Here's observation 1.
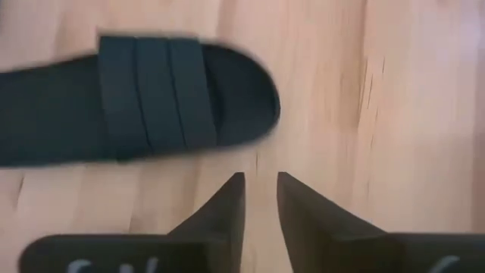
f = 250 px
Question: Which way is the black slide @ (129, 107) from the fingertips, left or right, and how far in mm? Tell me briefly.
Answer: 87 mm to the left, roughly.

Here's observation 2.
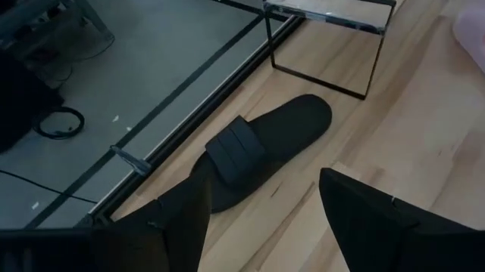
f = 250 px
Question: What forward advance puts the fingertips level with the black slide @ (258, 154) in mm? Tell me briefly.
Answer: 230 mm in the pointing direction.

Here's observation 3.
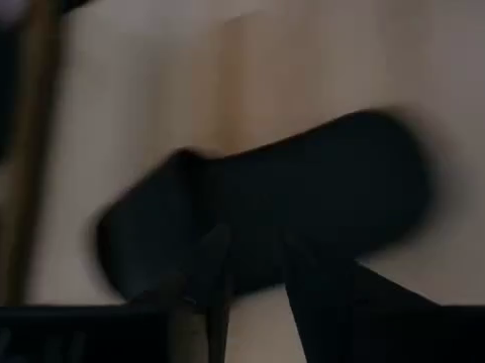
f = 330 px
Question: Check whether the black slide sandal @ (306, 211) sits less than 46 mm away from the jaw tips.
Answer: no

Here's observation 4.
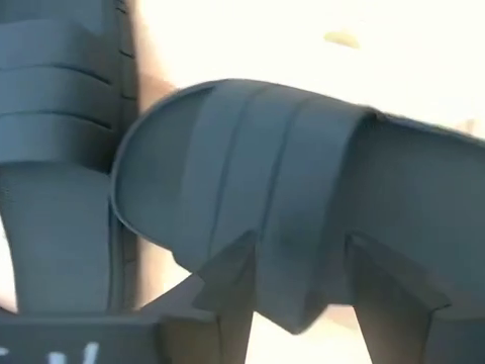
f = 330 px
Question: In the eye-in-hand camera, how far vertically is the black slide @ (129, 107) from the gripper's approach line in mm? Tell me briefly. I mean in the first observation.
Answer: Moving 16 mm up aligns it.

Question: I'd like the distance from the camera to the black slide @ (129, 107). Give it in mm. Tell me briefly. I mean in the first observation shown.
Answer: Approximately 170 mm.

